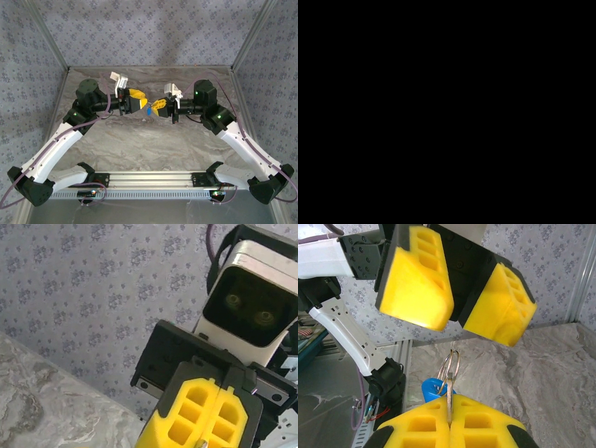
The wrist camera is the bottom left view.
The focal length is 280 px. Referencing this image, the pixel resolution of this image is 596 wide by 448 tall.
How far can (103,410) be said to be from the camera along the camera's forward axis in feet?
2.33

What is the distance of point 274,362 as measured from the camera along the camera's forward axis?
254 millimetres

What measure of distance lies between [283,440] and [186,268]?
0.44 m

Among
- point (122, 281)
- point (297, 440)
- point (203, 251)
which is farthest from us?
point (122, 281)

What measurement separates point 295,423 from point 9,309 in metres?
0.78

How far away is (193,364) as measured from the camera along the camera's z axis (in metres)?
0.16

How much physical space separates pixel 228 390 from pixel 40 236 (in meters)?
0.72

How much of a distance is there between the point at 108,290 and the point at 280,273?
25.13 inches

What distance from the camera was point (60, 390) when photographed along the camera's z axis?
687mm

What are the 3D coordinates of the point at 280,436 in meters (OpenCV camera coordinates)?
(0.217, 0.166, 0.443)

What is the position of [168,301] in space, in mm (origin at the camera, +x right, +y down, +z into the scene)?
(50, -88, 723)

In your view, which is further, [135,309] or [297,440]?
[135,309]

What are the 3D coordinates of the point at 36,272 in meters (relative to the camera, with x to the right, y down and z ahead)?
(-0.304, -0.170, 0.764)

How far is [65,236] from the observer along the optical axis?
0.72 metres

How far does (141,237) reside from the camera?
27.03 inches

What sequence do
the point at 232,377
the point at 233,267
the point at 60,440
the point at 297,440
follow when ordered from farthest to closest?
the point at 60,440, the point at 297,440, the point at 232,377, the point at 233,267

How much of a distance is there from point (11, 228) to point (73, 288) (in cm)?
21.3

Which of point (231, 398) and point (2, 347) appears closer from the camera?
point (231, 398)

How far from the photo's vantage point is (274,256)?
0.14m

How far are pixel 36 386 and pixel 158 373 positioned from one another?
556mm

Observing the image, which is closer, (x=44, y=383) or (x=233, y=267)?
(x=233, y=267)

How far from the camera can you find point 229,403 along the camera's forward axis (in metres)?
0.15

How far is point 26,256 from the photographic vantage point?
75.4cm
